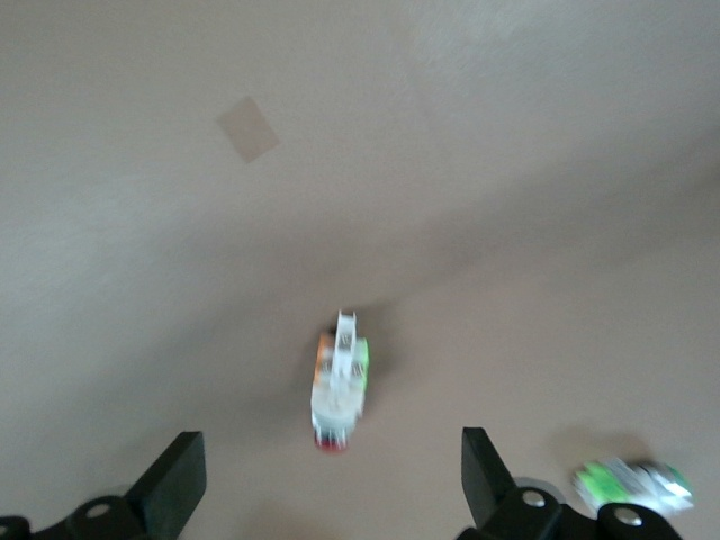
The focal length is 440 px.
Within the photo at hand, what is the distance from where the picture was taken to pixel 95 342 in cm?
27.5

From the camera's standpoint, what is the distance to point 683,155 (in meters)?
0.25

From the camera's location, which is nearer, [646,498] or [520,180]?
[520,180]

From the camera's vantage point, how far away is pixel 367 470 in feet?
1.02

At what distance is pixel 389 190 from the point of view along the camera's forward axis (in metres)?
0.25

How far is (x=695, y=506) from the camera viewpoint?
1.080ft

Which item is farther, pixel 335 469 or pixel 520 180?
pixel 335 469

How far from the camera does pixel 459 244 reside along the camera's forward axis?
0.26 meters

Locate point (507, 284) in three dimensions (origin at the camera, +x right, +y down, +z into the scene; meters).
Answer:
(0.090, 0.006, 0.273)

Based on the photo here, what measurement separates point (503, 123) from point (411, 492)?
0.26 m

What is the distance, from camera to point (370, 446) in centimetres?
30.4

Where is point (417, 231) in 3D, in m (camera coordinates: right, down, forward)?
(0.033, -0.026, 0.261)

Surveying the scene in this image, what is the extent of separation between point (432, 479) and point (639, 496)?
135 millimetres

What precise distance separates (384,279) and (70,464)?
253mm

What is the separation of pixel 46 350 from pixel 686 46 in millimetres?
418

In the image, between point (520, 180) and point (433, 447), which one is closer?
point (520, 180)

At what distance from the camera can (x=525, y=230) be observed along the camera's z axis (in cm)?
26.3
